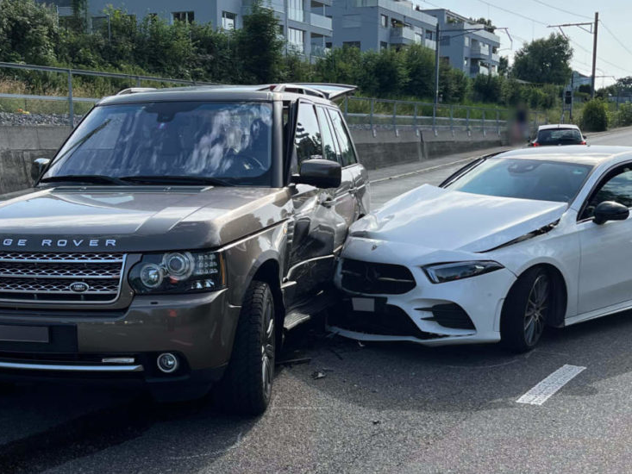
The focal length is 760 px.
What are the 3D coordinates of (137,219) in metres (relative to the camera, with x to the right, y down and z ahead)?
(-0.88, -0.09, 3.77)

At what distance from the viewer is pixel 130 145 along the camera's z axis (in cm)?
504

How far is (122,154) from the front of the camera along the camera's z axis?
196 inches

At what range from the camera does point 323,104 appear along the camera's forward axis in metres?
6.48

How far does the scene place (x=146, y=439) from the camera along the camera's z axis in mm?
3977

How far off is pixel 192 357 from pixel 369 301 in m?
2.09

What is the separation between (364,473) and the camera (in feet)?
11.7

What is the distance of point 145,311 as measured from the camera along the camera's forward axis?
3.56m

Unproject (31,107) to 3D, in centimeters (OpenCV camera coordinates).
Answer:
(-554, -253, 1482)

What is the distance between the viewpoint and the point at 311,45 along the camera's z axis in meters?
65.1

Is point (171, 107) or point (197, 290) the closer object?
point (197, 290)

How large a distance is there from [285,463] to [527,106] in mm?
26748

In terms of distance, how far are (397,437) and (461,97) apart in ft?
192

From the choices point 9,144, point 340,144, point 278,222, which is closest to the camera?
point 278,222

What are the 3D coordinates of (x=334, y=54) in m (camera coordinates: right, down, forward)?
(1.20, -12.07, 50.21)

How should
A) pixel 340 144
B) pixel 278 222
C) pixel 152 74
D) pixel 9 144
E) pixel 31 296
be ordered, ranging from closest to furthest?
pixel 31 296
pixel 278 222
pixel 340 144
pixel 9 144
pixel 152 74

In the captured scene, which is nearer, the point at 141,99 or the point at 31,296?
the point at 31,296

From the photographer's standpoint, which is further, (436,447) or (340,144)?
(340,144)

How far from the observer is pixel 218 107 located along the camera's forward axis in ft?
17.0

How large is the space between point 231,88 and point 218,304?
2.38 meters

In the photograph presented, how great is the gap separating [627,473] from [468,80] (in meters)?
61.2

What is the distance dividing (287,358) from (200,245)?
1.96 meters

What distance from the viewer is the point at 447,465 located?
366 centimetres
